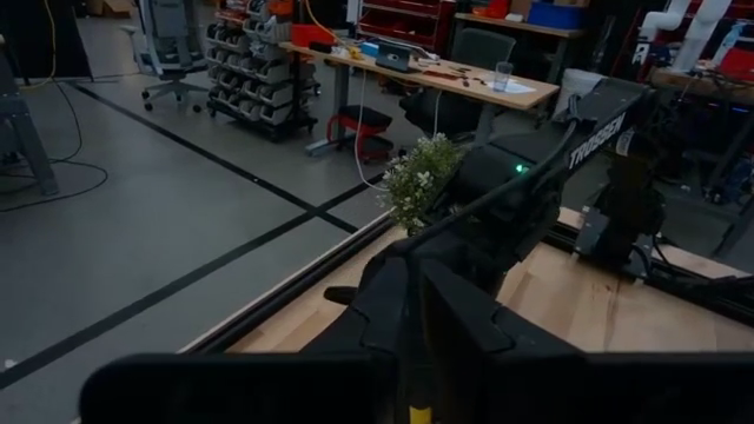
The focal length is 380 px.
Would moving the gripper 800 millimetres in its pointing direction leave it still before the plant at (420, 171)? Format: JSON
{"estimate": false}
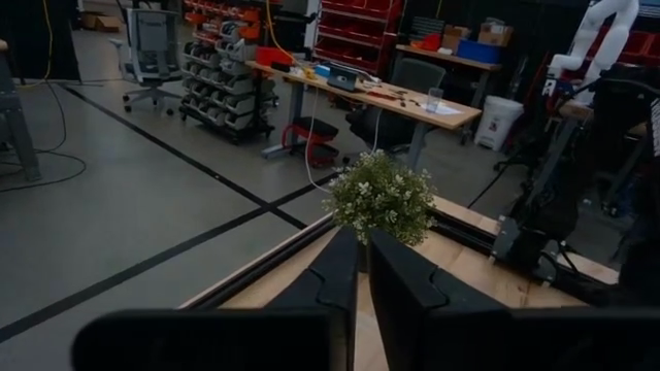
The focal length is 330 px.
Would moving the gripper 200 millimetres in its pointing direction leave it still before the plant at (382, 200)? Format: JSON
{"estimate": true}
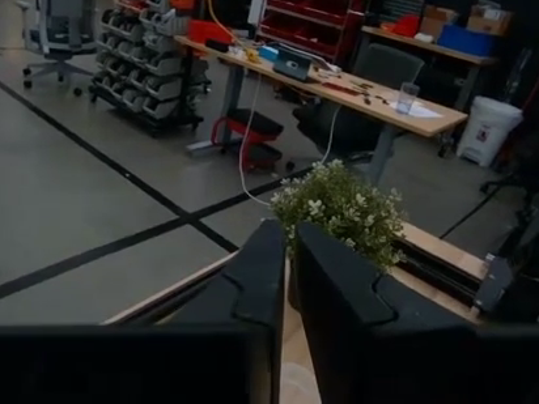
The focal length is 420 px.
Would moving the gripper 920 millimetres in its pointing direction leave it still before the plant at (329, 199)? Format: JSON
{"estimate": false}
